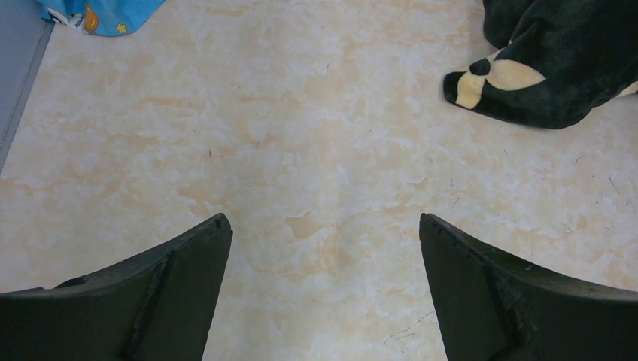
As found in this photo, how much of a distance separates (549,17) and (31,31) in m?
0.622

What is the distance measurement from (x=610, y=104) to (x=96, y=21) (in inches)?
27.17

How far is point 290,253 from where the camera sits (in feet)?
1.154

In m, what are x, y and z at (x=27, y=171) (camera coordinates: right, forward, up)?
(-0.318, 0.344, 0.009)

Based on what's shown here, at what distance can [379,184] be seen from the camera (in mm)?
385

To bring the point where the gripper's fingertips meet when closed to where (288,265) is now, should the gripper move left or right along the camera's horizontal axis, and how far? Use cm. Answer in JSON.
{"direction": "left", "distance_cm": 3.8}

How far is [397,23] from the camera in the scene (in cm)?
45.5

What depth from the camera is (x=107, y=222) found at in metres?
0.339

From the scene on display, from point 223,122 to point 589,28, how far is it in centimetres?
42.3

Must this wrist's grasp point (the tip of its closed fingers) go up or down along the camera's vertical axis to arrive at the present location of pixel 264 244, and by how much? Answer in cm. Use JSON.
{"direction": "down", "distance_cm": 4.9}

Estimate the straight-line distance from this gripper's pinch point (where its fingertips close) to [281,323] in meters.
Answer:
0.227

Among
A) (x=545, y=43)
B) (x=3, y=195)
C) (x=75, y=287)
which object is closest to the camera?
(x=75, y=287)

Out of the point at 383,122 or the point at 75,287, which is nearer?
the point at 75,287

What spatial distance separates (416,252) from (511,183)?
0.513ft

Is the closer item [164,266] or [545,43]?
[164,266]

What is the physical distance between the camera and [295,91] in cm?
40.7

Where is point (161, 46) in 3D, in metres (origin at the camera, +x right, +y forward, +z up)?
(-0.203, 0.402, 0.168)

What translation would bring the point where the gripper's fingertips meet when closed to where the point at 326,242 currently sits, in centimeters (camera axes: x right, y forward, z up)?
(0.3, 21.1, -4.9)

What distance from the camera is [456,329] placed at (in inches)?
4.28

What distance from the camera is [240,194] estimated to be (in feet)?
1.190

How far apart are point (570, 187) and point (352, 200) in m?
0.288

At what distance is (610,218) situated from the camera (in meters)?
0.409

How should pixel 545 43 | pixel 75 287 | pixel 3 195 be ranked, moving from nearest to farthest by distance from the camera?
pixel 75 287, pixel 3 195, pixel 545 43

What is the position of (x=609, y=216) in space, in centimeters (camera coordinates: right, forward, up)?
(36.4, 41.0, -4.7)

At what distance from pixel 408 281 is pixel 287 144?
20.9 centimetres

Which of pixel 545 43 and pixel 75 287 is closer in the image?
pixel 75 287

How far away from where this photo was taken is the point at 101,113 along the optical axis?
37.0 centimetres
